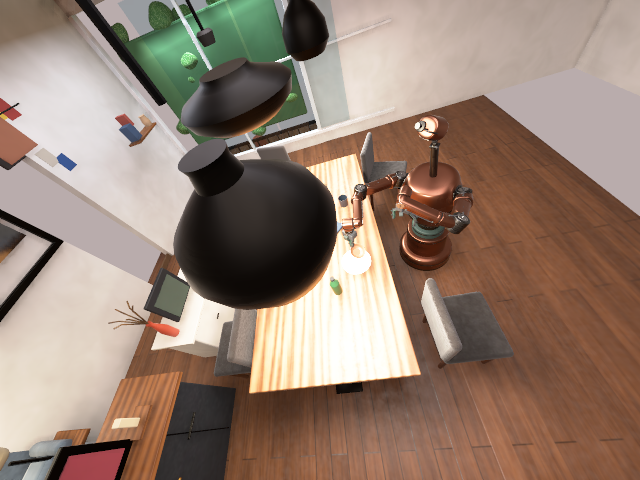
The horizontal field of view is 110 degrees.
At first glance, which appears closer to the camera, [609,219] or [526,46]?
[609,219]

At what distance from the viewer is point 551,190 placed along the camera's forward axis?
2600mm

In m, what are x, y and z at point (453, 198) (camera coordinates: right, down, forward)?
(0.943, -0.293, 1.592)

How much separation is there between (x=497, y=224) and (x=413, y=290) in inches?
49.22

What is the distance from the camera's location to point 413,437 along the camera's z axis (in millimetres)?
1724

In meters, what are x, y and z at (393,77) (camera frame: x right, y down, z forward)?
(1.209, -2.673, 3.705)

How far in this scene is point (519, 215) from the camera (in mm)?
2528

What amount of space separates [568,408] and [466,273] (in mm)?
1144

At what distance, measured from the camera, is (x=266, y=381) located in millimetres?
1499

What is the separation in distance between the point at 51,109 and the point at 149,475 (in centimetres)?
369.9

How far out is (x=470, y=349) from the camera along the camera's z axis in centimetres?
153.0

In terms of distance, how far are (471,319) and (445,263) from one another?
34.04 inches

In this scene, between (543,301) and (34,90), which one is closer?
(543,301)

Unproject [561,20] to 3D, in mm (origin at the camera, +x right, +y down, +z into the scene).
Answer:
(3520, -3199, 3283)

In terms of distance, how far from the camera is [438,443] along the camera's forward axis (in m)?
1.670

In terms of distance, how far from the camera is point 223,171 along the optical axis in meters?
0.455

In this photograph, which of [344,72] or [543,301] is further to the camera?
[344,72]

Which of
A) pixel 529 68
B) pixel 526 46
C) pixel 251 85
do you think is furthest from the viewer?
pixel 529 68

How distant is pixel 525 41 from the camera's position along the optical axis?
11.313ft

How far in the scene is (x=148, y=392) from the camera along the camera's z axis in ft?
5.227

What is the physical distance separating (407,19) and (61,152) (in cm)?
468.9

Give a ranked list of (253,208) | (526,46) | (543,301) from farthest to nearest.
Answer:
(526,46), (543,301), (253,208)

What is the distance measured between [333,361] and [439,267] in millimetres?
1575
